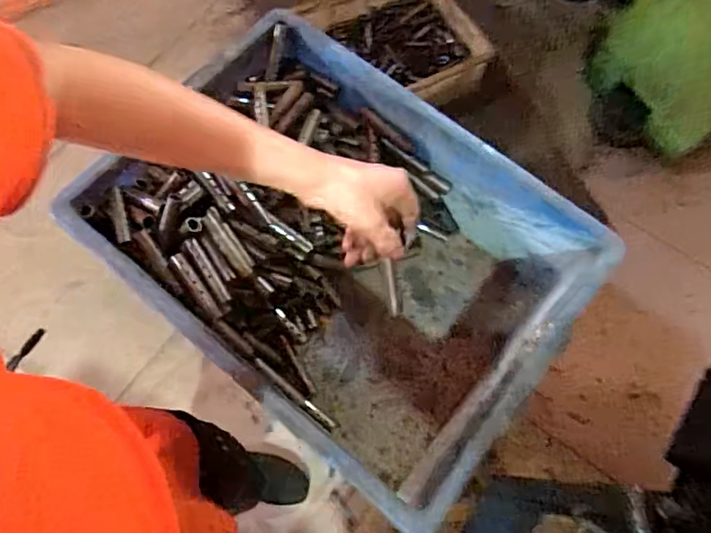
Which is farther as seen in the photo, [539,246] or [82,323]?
[82,323]

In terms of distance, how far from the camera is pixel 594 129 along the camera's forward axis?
1594 mm

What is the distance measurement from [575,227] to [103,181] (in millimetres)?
506

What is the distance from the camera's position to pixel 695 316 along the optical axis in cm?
139.5

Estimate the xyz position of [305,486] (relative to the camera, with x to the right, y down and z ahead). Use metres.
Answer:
(-0.113, 0.490, 1.244)

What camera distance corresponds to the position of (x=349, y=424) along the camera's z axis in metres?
0.65

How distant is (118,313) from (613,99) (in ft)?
4.71

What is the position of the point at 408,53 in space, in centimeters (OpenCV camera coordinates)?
(13.9, -55.9, 139.8)

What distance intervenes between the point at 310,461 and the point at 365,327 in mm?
683

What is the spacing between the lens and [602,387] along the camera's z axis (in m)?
1.35

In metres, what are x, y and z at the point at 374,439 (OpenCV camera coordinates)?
(0.021, 0.200, 0.646)

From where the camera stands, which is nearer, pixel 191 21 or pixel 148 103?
pixel 148 103

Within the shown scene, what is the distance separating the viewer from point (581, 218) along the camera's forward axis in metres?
0.58

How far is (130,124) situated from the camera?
1.258 ft

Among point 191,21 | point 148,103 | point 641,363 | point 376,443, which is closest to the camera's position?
point 148,103

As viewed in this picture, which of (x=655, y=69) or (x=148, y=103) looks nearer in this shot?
(x=148, y=103)

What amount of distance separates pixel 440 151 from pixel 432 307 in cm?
19.8

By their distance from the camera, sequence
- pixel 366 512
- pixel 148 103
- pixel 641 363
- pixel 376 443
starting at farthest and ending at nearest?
pixel 641 363, pixel 366 512, pixel 376 443, pixel 148 103

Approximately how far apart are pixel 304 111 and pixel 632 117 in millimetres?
1193

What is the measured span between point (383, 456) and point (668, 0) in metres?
1.28

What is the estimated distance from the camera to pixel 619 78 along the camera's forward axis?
1455 millimetres

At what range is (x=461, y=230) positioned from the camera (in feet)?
2.43

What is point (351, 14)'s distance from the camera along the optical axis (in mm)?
1415
